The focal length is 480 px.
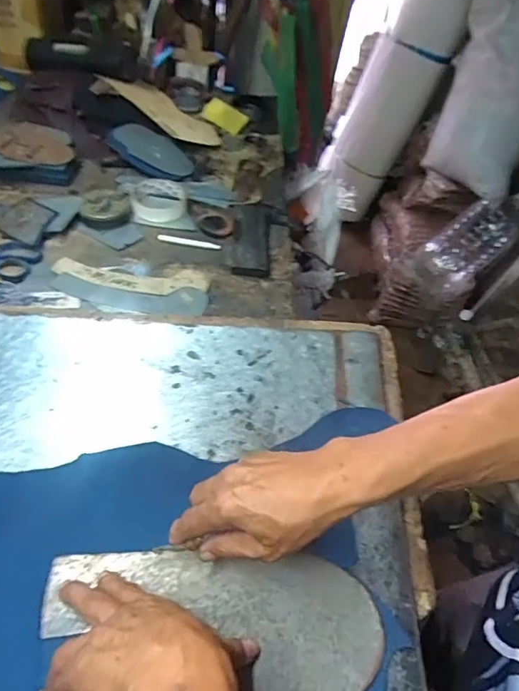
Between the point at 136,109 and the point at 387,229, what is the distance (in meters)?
1.467

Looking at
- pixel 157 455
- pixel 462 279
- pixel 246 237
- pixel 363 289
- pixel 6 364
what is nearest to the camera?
pixel 157 455

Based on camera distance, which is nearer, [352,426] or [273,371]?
[352,426]

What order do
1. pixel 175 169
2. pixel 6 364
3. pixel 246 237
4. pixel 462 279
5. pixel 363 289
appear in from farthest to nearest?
1. pixel 363 289
2. pixel 462 279
3. pixel 175 169
4. pixel 246 237
5. pixel 6 364

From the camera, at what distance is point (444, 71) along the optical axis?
7.324ft

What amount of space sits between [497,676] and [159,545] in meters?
0.323

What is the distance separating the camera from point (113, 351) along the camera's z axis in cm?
54.8

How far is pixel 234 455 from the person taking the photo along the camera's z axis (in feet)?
1.571

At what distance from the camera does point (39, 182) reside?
2.592 feet

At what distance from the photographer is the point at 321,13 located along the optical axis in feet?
3.416

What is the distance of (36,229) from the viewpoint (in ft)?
2.186

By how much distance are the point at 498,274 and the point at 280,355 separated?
1.430m

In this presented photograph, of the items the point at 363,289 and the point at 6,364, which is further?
the point at 363,289

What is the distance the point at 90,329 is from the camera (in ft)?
1.852

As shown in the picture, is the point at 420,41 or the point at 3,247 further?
the point at 420,41

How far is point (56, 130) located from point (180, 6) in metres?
0.728

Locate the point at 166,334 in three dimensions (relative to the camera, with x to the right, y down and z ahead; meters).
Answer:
(-0.110, -0.013, 0.568)

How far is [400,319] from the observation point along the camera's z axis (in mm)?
1808

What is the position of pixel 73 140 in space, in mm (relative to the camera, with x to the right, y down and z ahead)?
(-336, -369, 865)

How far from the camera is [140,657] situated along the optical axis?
266 millimetres

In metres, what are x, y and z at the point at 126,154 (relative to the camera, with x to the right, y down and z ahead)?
(-0.235, -0.336, 0.843)

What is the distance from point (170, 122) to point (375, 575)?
821 mm

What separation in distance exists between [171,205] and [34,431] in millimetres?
424
